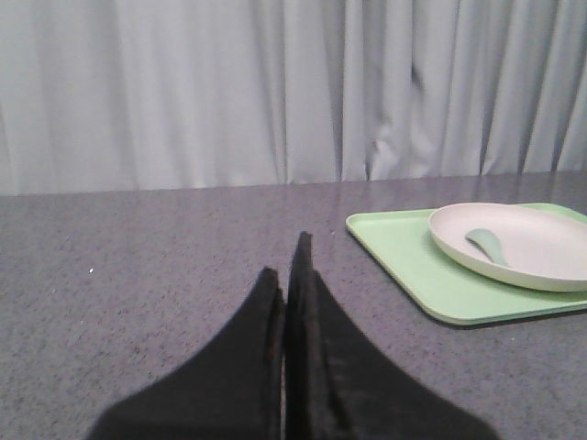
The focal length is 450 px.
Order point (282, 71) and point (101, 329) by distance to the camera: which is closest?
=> point (101, 329)
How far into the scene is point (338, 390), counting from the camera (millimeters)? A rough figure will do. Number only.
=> 66
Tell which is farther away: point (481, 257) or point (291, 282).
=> point (481, 257)
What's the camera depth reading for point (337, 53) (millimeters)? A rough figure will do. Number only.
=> 783
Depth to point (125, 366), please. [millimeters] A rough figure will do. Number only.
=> 369
